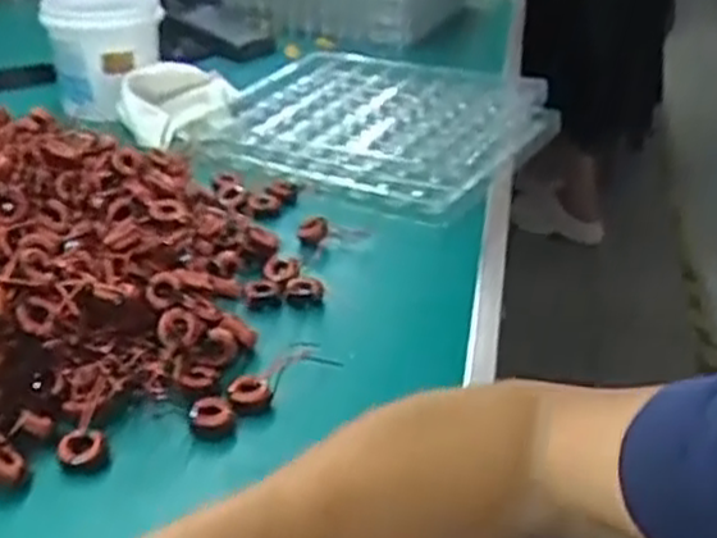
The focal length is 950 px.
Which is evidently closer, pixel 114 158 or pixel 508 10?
pixel 114 158

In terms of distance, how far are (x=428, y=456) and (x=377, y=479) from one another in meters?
0.03

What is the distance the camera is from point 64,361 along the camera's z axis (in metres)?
0.56

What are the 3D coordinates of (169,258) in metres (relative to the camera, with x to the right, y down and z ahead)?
(-0.129, -0.007, 0.644)

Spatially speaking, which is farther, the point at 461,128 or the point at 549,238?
the point at 549,238

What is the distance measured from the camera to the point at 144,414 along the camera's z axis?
0.55m

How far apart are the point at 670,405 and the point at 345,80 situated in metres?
0.78

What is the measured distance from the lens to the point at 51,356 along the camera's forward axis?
21.87 inches

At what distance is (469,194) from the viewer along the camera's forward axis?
851mm

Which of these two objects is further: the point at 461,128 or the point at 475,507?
the point at 461,128

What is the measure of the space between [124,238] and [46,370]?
105 mm

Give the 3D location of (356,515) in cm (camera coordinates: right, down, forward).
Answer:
(-0.1, 9.6, 36.7)

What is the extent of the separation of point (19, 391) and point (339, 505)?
0.26m

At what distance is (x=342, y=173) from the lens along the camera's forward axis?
85.9cm

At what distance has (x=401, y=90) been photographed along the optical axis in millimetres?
1044

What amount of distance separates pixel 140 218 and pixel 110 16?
41.0 cm

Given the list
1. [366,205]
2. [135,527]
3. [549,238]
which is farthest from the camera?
[549,238]

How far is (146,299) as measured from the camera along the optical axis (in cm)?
59.5

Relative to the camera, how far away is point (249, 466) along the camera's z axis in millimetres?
540

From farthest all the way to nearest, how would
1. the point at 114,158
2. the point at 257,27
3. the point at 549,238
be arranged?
the point at 549,238
the point at 257,27
the point at 114,158

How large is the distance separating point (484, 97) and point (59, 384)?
612 mm

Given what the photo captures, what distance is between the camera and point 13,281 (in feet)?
1.82

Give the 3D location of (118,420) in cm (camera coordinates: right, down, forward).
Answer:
(-14.0, 8.8, 54.9)
